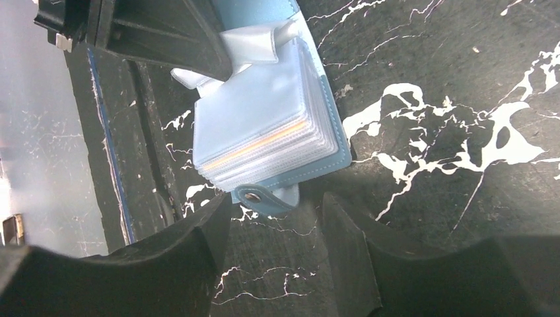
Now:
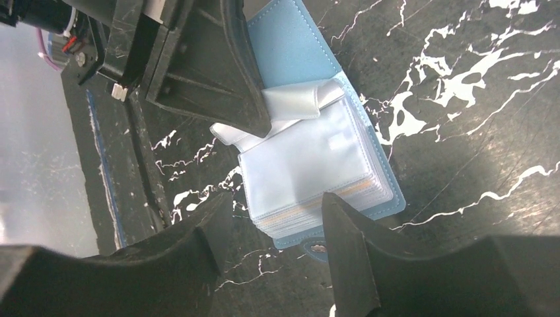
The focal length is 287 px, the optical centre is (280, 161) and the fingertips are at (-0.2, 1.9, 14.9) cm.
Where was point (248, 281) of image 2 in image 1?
[270, 297]
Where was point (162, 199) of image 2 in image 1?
[172, 185]
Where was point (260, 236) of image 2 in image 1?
[288, 252]
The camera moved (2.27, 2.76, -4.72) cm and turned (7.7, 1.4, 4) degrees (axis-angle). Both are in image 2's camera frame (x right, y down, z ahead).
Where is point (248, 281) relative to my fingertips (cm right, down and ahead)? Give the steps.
Match in image 1: (270, 297)
Lens distortion: small
With the camera's turn undone = (270, 297) rotated by (-7.7, -1.4, -4) degrees = (274, 349)
Disparity in y = 349 - 281 = 68 px
Pixels from centre = 349 - 161 = 188 px
Depth = (focal length * move down - pixels from centre * move ahead) / disparity = (287 * 2.76 - 188 * (-4.72)) / 68 = (792.12 - (-887.36)) / 68 = 1679.48 / 68 = 24.7 cm
Right of the camera = (x - centre x) * depth / focal length = (248 - 280) * 24.7 / 287 = -2.8 cm
Down from the camera = (y - centre y) * depth / focal length = (281 - 161) * 24.7 / 287 = 10.3 cm
Offset = (right, down, depth) - fingertips = (-2.8, 10.3, 24.7) - (-0.2, 1.9, 14.9) = (-2.6, 8.4, 9.8) cm
If I closed now, would that point be between the fingertips? no
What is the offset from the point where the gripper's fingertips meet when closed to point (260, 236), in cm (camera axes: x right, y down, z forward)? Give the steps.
Match in image 1: (288, 252)
Lens distortion: small
With the camera's turn undone = (288, 252) rotated by (-7.7, -1.4, -4) degrees = (289, 296)
Disparity in y = 296 - 236 = 60 px
Pixels from centre = 296 - 161 = 135 px
Depth = (focal length * move down - pixels from centre * move ahead) / disparity = (287 * 2.76 - 135 * (-4.72)) / 60 = (792.12 - (-637.2)) / 60 = 1429.32 / 60 = 23.8 cm
Right of the camera = (x - centre x) * depth / focal length = (260 - 280) * 23.8 / 287 = -1.7 cm
Down from the camera = (y - centre y) * depth / focal length = (236 - 161) * 23.8 / 287 = 6.2 cm
Offset = (right, down, depth) - fingertips = (-1.7, 6.2, 23.8) - (-0.2, 1.9, 14.9) = (-1.5, 4.3, 8.9) cm
If I closed now, would that point be between the fingertips? no
